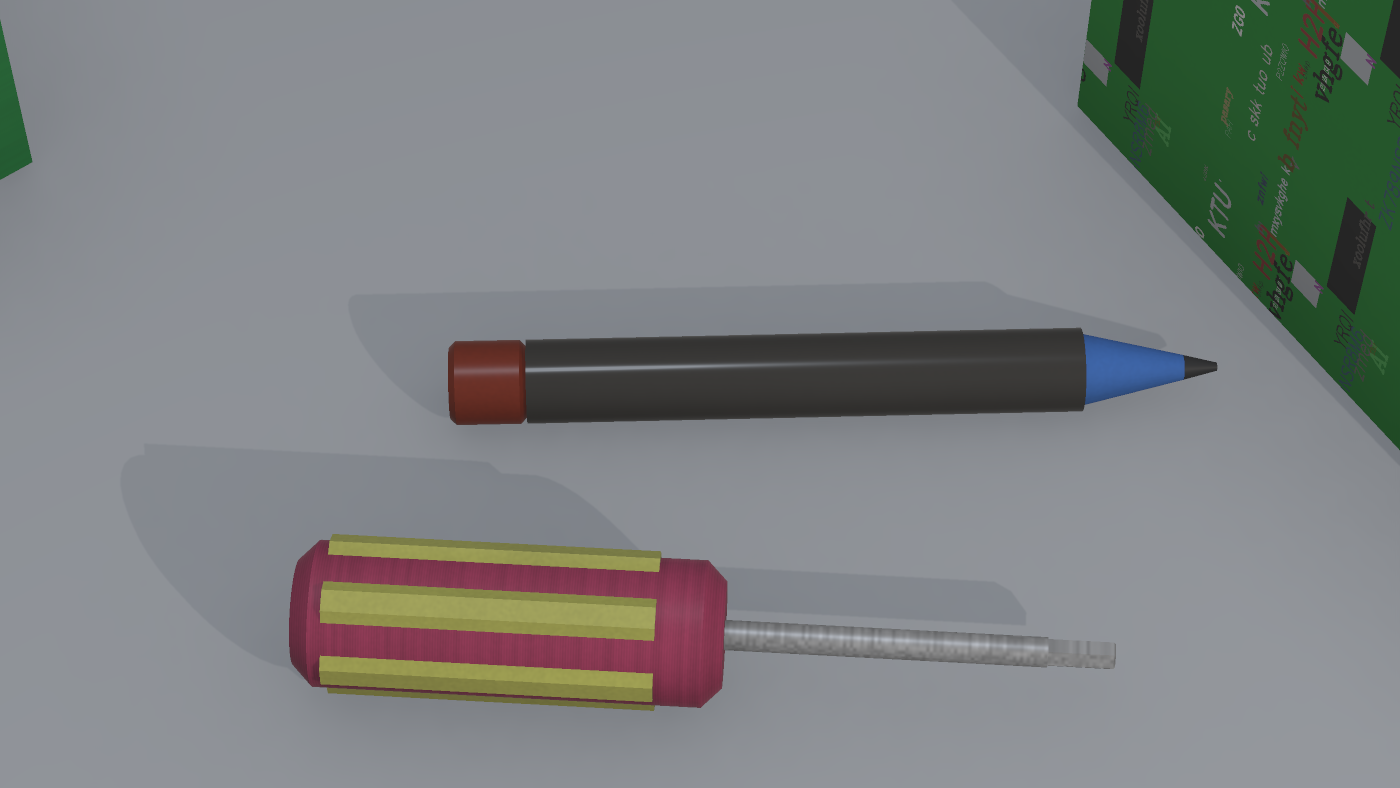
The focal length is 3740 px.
The real width of the marker near column 799, row 375 is roughly 0.5 inches.
The depth of the screwdriver near column 568, row 626 is 21.5 inches.
A ruler laid along the marker near column 799, row 375 would read about 4.8 inches.
The segment joining the marker near column 799, row 375 and the screwdriver near column 568, row 626 has a length of 2.5 inches.
